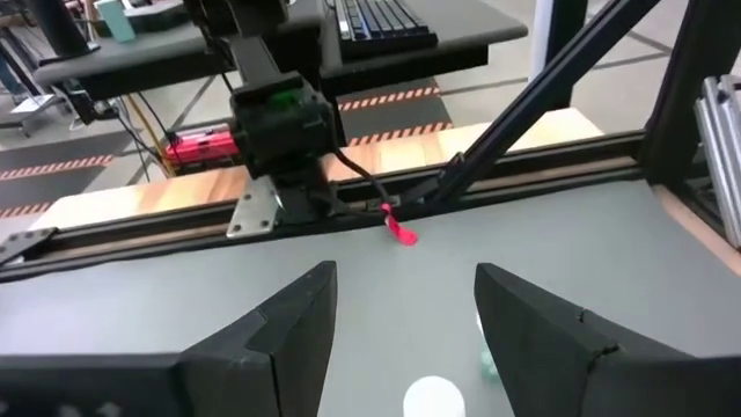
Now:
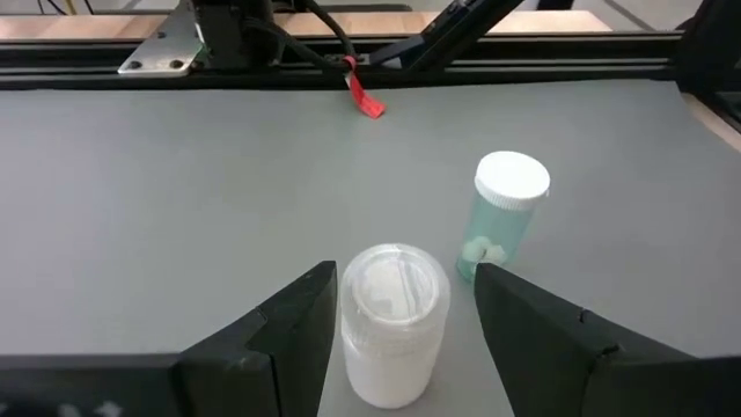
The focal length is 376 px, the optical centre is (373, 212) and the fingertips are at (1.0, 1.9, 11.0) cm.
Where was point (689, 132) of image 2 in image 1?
[657, 226]
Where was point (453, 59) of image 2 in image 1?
[466, 188]
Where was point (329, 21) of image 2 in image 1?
[363, 173]
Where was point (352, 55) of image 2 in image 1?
[387, 200]
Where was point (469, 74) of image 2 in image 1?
[480, 199]
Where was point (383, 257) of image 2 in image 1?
[420, 379]
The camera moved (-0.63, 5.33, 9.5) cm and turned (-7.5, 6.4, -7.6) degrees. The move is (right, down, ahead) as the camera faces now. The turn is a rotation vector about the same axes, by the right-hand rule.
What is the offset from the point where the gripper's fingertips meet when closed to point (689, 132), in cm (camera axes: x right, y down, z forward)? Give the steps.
Same point in image 1: (657, 226)
Lens distortion: small
Without the rotation = (657, 226) rotated by (7.5, -6.4, 7.6) degrees = (595, 210)
Parallax in x = 595 - 689 = -94 px
Pixels from centre = 595 - 373 = 222 px
Depth = (focal length · move right - pixels from centre · move ahead) / parallax = (376 · (-0.63) - 222 · 9.5) / (-94) = (-236.88 - 2109) / (-94) = -2345.88 / (-94) = 25.0 cm
Right of the camera ≈ 21.3 cm
Down from the camera ≈ -5.4 cm
Offset = (right, down, depth) - fingertips = (21.3, -5.4, 25.0) - (1.0, 1.9, 11.0) = (20.3, -7.3, 14.0) cm
Between the fingers? no
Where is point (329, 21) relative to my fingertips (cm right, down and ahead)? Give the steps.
Same point in image 1: (363, 173)
Lens distortion: small
Without the rotation = (363, 173) rotated by (7.5, -6.4, 7.6) degrees = (329, 118)
Parallax in y = 118 - 21 = 97 px
Pixels from centre = 118 - 212 = -94 px
Depth = (focal length · move down - pixels from centre · move ahead) / parallax = (376 · 5.33 - (-94) · 9.5) / 97 = (2004.08 - (-893)) / 97 = 2897.08 / 97 = 29.9 cm
Right of the camera = (x - centre x) · depth / focal length = (329 - 373) · 29.9 / 376 = -3.5 cm
Down from the camera = (y - centre y) · depth / focal length = (21 - 212) · 29.9 / 376 = -15.2 cm
Offset = (right, down, depth) - fingertips = (-3.5, -15.2, 29.9) - (1.0, 1.9, 11.0) = (-4.5, -17.1, 18.9) cm
Between the fingers? no
